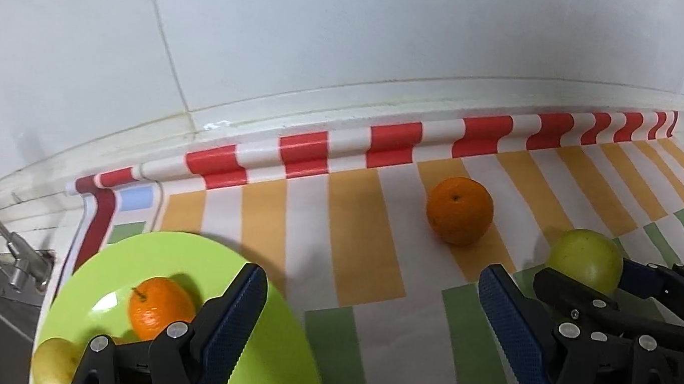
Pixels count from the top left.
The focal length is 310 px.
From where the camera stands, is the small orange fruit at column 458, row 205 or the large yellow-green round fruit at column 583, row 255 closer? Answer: It looks like the large yellow-green round fruit is nearer.
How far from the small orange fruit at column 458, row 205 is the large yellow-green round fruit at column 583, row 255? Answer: Looks like 0.078 m.
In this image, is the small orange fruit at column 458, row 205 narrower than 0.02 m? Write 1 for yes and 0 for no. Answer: 0
